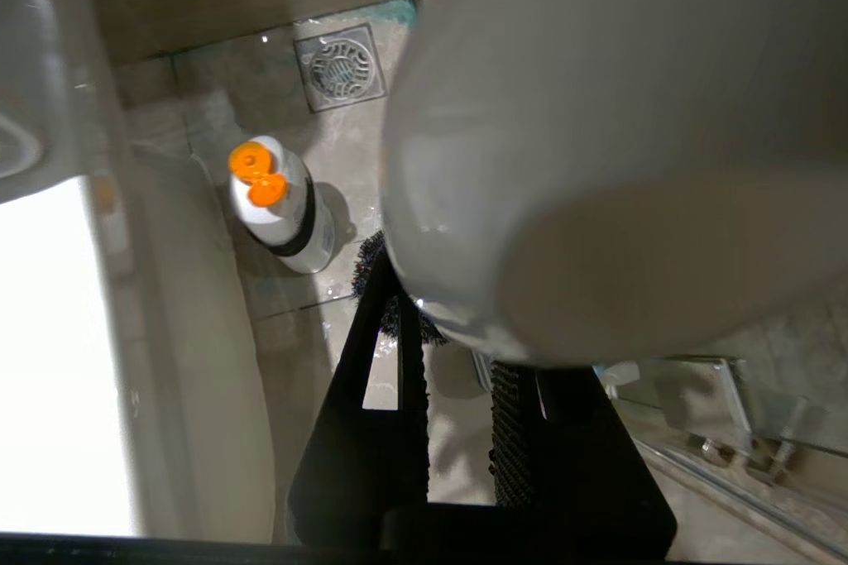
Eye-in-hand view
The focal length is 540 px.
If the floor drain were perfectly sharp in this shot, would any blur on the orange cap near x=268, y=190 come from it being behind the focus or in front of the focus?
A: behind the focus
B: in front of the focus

B

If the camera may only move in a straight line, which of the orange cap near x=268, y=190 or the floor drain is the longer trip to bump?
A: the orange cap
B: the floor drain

B

